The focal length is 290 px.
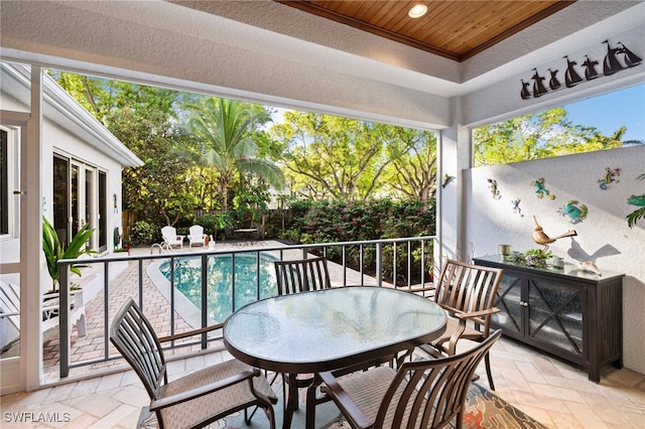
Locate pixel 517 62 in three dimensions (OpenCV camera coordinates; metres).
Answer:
(1.94, -1.51, 2.92)

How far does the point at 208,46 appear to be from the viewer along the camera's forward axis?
260 cm

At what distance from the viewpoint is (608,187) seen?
101 inches

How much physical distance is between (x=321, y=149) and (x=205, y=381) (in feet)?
27.5

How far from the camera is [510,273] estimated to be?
2863 mm

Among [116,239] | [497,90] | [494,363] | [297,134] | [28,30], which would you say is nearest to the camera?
[28,30]

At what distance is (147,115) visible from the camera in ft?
35.9

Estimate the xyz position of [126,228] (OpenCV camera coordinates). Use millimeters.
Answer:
(-7004, 486, 10477)

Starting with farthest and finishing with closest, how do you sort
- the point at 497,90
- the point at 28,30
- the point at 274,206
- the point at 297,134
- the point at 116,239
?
the point at 274,206 > the point at 297,134 > the point at 116,239 > the point at 497,90 > the point at 28,30

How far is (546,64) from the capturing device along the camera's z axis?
2926mm

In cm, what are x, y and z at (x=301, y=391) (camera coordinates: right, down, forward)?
(-16, 135, 223)

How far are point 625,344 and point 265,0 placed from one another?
4.13 meters

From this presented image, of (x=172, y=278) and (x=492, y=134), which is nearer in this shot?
(x=172, y=278)

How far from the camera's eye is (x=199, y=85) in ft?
8.67

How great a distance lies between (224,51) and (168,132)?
33.4 feet

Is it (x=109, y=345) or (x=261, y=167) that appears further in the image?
(x=261, y=167)

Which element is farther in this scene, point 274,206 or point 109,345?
point 274,206

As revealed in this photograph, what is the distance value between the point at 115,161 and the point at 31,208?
6993mm

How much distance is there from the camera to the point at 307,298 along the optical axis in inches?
87.0

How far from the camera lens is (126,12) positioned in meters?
2.22

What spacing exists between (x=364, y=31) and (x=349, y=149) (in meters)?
6.51

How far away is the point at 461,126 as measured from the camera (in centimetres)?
384

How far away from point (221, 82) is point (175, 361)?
2.56m
